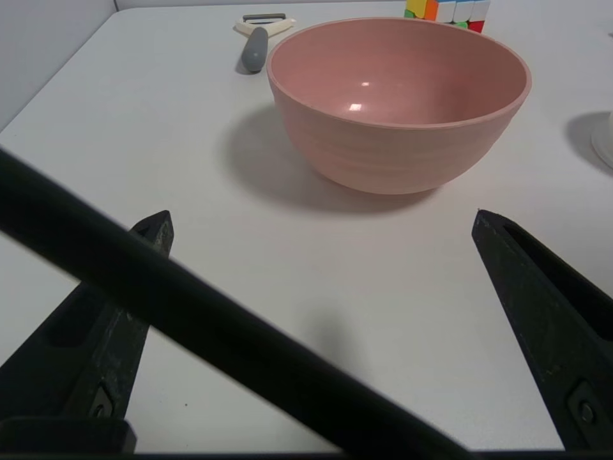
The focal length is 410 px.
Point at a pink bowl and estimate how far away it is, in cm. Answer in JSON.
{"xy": [398, 105], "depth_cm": 31.0}
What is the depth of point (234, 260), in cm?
23.2
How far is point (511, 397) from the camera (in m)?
0.17
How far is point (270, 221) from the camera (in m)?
0.25
